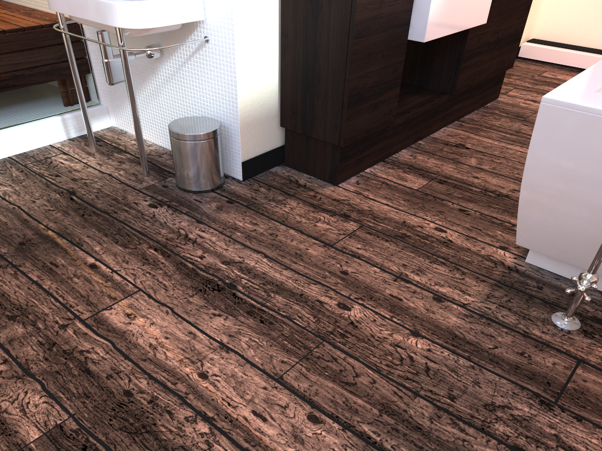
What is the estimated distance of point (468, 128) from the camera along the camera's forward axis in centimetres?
303

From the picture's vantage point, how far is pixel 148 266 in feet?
6.01

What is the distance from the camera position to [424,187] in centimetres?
239

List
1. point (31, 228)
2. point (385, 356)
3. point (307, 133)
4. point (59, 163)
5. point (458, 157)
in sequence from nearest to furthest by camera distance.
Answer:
1. point (385, 356)
2. point (31, 228)
3. point (307, 133)
4. point (59, 163)
5. point (458, 157)

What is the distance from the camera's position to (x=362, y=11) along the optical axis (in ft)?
6.37

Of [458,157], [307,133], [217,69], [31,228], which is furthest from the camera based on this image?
[458,157]

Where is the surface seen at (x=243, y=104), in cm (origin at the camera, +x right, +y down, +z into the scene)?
(-24, -60, 220)

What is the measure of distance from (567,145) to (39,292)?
5.46ft

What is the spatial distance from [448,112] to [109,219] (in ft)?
6.47

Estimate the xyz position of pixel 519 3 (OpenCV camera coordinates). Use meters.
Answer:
(1.27, -1.42, 3.04)

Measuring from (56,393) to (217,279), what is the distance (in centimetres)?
61

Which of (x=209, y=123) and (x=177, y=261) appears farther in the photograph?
(x=209, y=123)

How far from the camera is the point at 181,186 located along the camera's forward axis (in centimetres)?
229

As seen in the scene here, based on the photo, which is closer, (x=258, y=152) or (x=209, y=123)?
(x=209, y=123)

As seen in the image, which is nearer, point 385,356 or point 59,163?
point 385,356

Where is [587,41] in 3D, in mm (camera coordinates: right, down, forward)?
(2343, -1677, 4258)

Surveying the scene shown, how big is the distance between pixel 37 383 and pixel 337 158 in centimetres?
147

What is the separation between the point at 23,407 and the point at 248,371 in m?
0.58

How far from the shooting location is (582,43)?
14.1 feet

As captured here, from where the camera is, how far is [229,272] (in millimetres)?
1815

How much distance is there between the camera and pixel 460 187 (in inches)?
94.7

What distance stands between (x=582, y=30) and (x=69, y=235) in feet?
14.0

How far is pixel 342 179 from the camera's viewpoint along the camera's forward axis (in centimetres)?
240
